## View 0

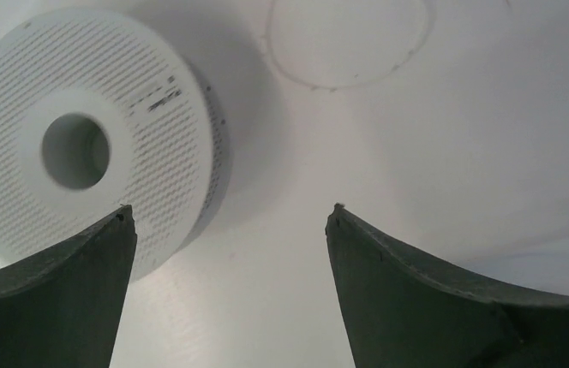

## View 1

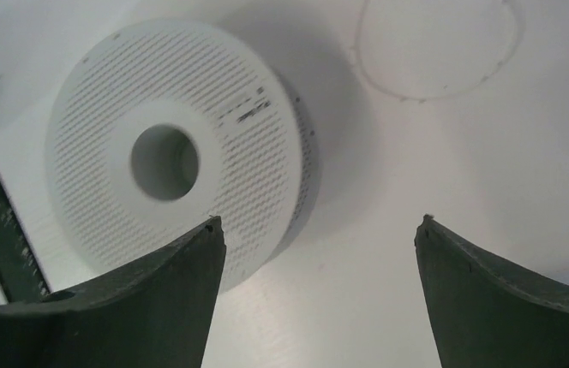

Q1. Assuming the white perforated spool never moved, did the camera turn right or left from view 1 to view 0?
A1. Right.

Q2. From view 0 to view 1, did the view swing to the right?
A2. No.

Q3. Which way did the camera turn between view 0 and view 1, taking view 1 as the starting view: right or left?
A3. Right.

